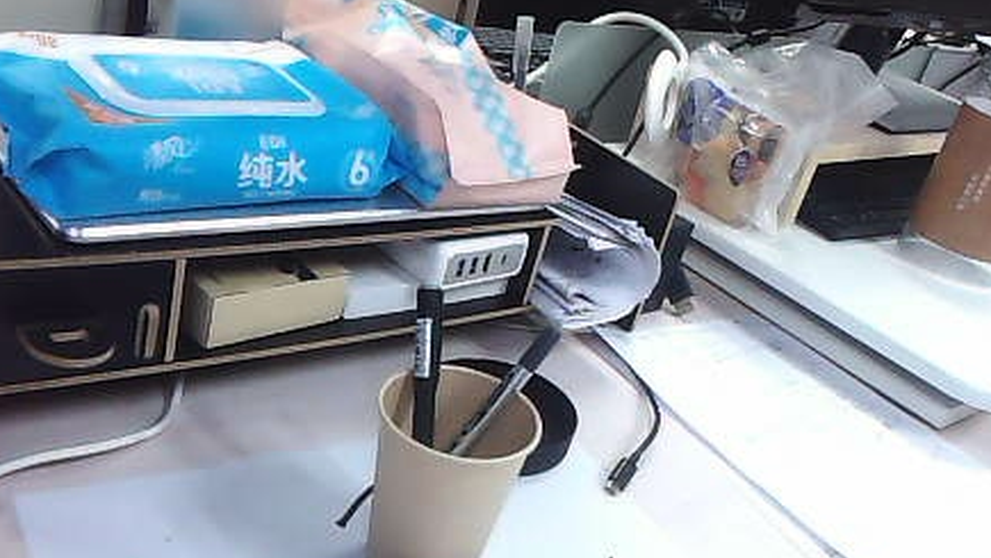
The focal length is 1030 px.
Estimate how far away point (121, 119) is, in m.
0.467
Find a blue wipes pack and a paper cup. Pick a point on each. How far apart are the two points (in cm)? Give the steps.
Blue wipes pack: at (119, 124), depth ≈ 46.4 cm
Paper cup: at (438, 504), depth ≈ 44.9 cm
Difference across the image ≈ 22.1 cm
Depth difference = 46.4 - 44.9 = 1.5 cm
Distance = √(difference across the image² + depth difference²) = √(22.1² + 1.5²) = 22.2 cm
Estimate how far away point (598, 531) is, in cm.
56.9
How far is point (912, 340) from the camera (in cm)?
78.9
